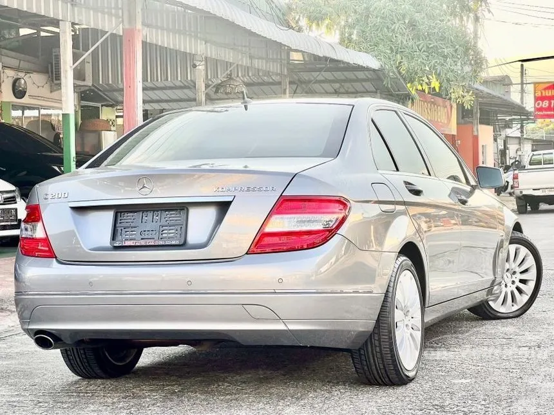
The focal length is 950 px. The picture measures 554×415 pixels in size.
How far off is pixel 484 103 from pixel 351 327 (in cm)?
4196

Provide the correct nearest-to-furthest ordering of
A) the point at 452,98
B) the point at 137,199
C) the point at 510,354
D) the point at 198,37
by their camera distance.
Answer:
the point at 137,199, the point at 510,354, the point at 198,37, the point at 452,98

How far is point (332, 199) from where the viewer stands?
14.3 ft

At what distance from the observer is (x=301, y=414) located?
4.35 metres

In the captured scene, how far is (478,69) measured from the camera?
2880cm

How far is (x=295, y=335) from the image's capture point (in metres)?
4.33

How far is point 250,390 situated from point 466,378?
3.82 feet

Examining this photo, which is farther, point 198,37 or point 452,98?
point 452,98

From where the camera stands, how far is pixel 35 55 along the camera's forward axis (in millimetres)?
21109

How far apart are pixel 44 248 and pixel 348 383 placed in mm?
1712

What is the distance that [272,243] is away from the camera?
14.0ft

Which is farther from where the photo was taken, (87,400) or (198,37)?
(198,37)

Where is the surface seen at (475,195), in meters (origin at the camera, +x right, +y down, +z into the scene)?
(1.37, -0.08, 6.51)

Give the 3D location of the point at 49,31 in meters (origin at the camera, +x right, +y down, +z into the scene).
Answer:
(-4.90, -3.80, 20.39)

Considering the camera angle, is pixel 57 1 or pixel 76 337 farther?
pixel 57 1

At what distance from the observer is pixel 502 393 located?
4.70 m

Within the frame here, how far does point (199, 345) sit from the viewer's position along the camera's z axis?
4688 mm

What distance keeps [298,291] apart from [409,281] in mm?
965

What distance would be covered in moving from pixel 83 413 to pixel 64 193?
107 cm

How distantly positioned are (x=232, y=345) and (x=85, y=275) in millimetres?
808

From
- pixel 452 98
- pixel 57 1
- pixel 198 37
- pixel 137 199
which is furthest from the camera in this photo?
pixel 452 98

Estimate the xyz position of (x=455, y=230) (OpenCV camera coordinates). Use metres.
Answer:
(1.10, 0.14, 5.83)

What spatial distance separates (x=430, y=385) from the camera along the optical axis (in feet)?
16.1
